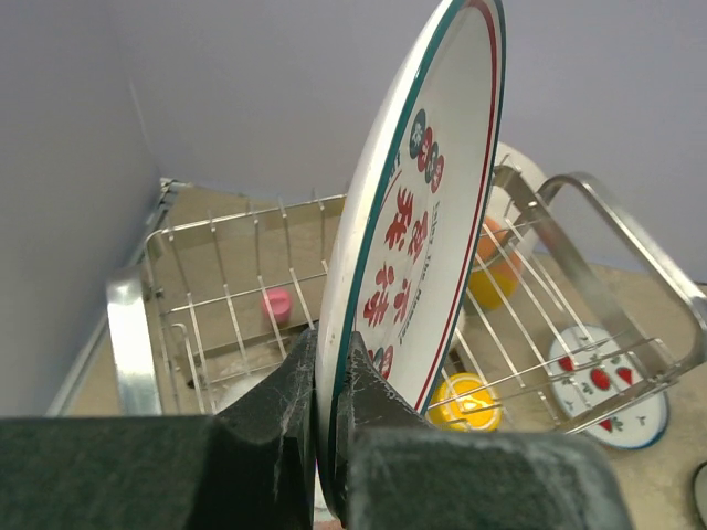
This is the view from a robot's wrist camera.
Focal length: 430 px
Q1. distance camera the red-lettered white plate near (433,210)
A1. ~21.7 centimeters.

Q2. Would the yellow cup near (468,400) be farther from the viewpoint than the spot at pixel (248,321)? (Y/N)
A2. N.

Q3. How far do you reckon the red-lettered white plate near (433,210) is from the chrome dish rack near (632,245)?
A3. ~22.9 centimeters.

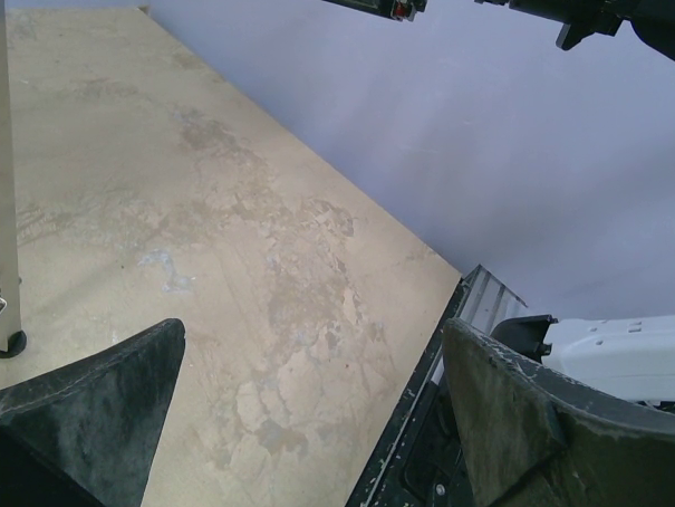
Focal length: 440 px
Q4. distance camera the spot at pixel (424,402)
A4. ~46.9 centimeters.

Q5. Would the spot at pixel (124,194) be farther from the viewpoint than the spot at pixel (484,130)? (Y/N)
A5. N.

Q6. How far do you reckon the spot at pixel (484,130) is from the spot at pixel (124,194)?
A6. ~46.7 centimeters.

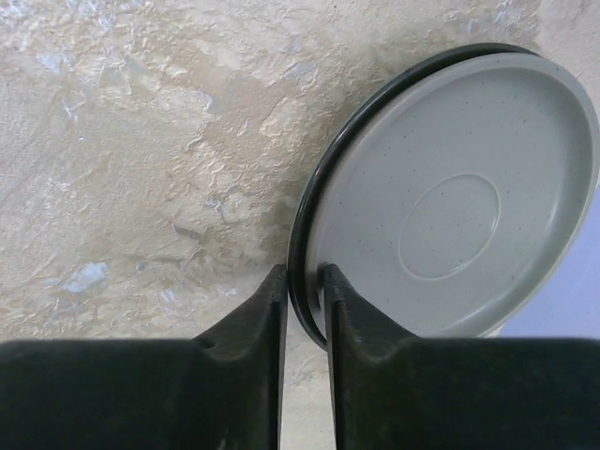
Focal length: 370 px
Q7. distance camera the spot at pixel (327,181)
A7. ~13.8 centimeters.

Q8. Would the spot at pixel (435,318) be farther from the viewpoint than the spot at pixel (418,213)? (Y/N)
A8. Y.

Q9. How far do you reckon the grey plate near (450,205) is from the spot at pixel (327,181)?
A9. ~6.6 centimeters.

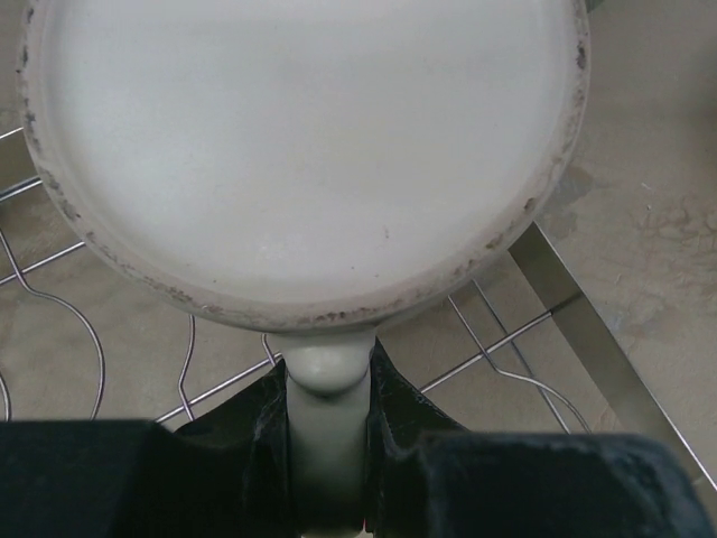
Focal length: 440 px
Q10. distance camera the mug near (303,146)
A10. ~7.5 centimeters.

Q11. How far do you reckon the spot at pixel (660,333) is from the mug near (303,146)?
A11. ~23.3 centimeters.

